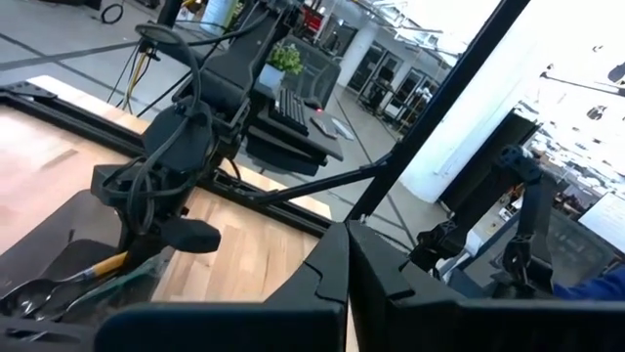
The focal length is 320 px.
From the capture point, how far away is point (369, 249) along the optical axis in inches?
3.21

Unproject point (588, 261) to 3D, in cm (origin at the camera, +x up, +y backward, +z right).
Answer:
(-43.5, -165.5, 144.4)

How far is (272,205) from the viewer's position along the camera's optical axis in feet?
2.415

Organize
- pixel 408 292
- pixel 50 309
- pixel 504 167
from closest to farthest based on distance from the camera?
pixel 408 292 < pixel 50 309 < pixel 504 167

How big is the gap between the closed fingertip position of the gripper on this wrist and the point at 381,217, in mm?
3453

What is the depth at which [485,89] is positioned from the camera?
4209 mm

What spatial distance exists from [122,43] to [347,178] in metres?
4.086

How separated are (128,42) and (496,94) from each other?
472.8cm

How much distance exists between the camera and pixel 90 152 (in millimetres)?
587

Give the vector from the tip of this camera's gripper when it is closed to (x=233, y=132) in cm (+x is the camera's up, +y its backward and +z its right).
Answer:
(7.7, -28.2, -11.1)

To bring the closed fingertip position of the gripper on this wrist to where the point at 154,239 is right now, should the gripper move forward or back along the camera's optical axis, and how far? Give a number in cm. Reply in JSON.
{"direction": "forward", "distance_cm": 26.9}

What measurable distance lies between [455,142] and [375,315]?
4.840 meters

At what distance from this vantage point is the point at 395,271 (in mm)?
69

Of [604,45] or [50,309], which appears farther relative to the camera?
[604,45]

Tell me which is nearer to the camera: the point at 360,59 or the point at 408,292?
the point at 408,292

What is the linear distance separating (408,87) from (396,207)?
7.414ft

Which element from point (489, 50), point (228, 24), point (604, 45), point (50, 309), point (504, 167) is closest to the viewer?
point (50, 309)

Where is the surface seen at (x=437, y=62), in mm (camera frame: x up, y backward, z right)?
(1863, -5013, 1938)

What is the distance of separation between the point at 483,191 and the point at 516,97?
4.319 meters

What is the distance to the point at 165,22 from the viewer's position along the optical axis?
1035mm

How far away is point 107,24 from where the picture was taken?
392.2 centimetres

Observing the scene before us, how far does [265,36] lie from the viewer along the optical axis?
1.460 ft

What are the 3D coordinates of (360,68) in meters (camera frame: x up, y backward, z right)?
(1.789, -5.131, 0.740)

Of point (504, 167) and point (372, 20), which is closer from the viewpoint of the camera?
point (504, 167)

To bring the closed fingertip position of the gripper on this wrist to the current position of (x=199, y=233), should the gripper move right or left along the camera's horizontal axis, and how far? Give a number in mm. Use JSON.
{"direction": "left", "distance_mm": 142}

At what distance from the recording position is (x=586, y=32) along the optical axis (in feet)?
12.841

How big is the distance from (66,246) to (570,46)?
5.420 m
